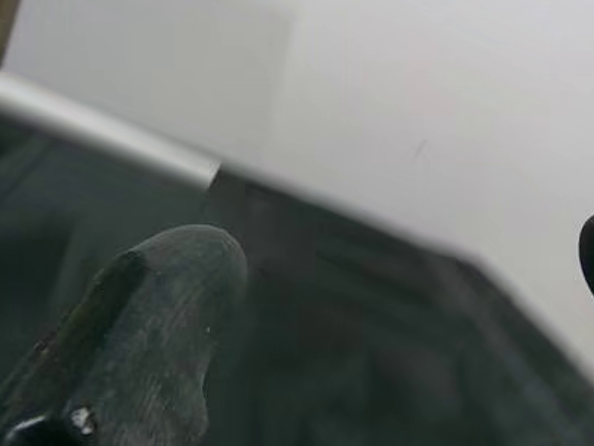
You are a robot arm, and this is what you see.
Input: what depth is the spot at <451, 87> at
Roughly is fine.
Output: 78 cm
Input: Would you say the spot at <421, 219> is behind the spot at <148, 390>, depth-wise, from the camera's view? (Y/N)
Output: Y
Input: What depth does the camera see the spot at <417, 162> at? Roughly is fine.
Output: 80 cm
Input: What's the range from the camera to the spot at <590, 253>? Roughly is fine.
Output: 10 cm
